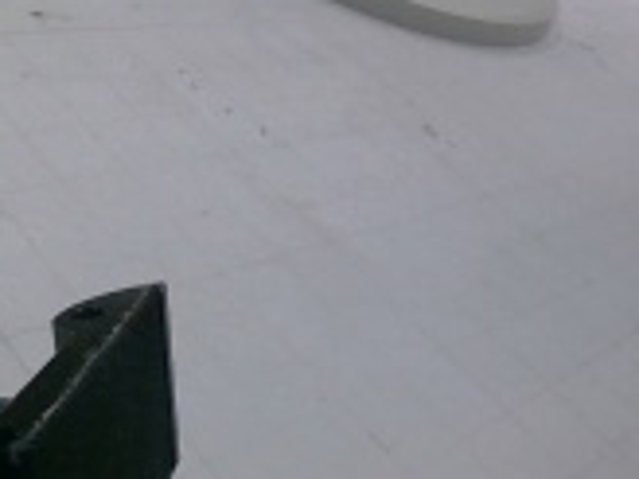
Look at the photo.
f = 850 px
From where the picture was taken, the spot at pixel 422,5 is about 16.0 inches away.
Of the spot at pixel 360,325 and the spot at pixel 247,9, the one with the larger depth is the spot at pixel 247,9.
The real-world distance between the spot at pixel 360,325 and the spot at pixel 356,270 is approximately 0.9 inches.
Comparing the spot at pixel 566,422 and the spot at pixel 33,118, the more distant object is the spot at pixel 33,118.
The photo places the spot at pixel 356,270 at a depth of 9.5 inches.
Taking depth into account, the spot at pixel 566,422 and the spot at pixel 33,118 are 6.8 inches apart.
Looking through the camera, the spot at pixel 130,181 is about 9.6 inches away.
